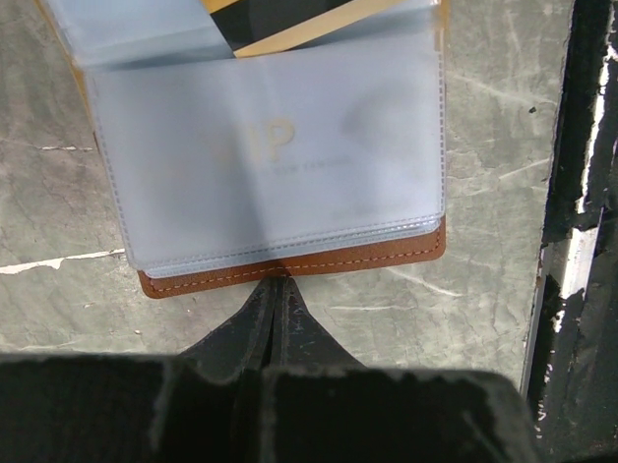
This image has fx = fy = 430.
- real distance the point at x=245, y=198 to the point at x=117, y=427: 3.7in
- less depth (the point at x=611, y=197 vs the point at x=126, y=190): the point at x=126, y=190
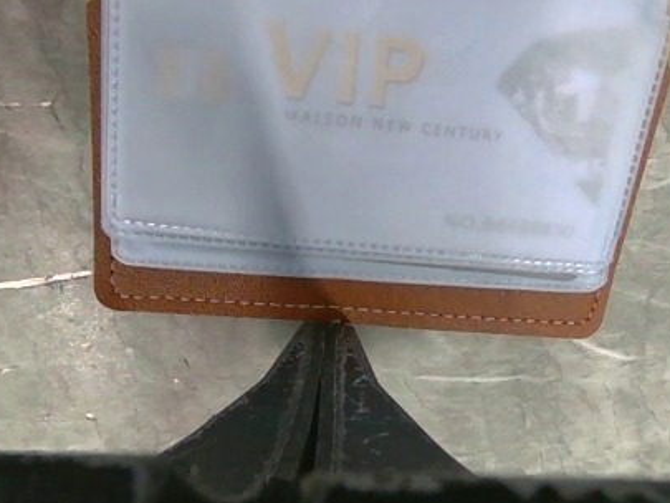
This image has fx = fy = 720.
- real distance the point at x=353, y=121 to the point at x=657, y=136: 2.5in
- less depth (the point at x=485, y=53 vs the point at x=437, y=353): the point at x=485, y=53
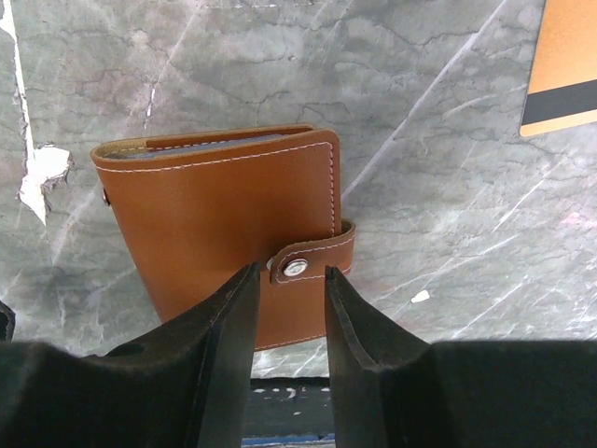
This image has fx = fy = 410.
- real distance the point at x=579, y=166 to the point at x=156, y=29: 6.9in
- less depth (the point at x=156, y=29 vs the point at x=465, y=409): the point at x=465, y=409
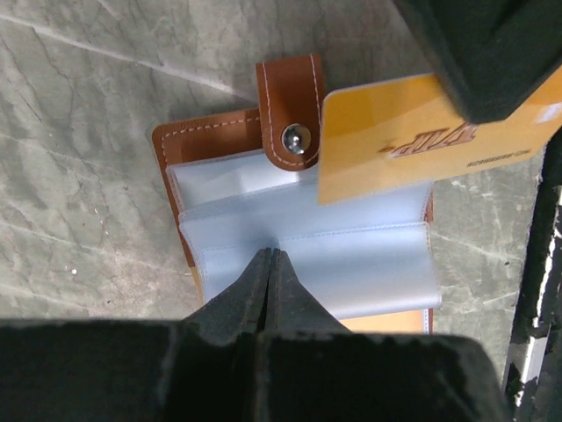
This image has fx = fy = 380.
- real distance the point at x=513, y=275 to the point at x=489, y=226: 1.3in
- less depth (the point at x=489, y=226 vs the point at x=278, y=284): the point at x=278, y=284
